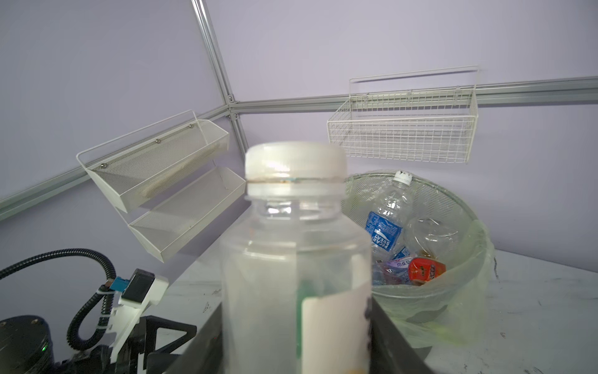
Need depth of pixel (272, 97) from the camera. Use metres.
It's 0.718 metres away.

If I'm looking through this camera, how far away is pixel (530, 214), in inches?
Pixel (530, 214) sits about 19.9 inches away.

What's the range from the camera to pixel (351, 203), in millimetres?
The depth is 466 millimetres.

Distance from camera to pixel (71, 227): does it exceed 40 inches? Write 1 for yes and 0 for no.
0

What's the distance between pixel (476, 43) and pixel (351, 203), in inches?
14.9 inches

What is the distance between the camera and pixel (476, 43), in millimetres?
The camera is 406 millimetres from pixel (476, 43).

